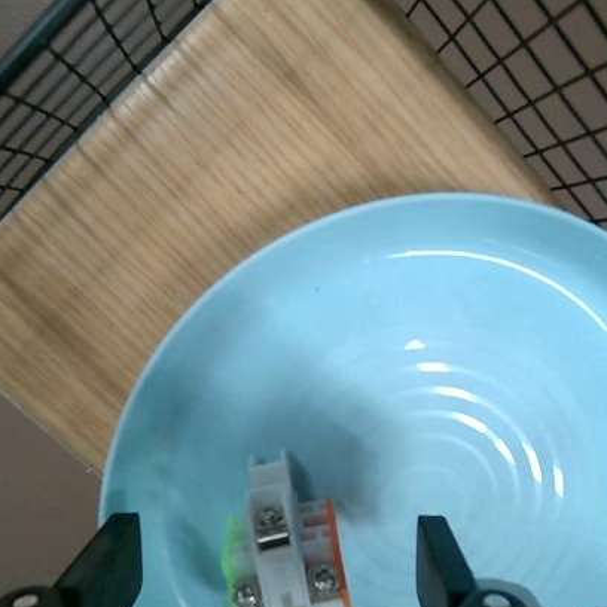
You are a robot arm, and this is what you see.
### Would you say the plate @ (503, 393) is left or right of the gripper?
right

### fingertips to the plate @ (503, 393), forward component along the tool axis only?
roughly 11 mm

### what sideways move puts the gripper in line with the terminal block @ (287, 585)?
4 mm right

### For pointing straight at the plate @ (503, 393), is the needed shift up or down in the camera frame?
up

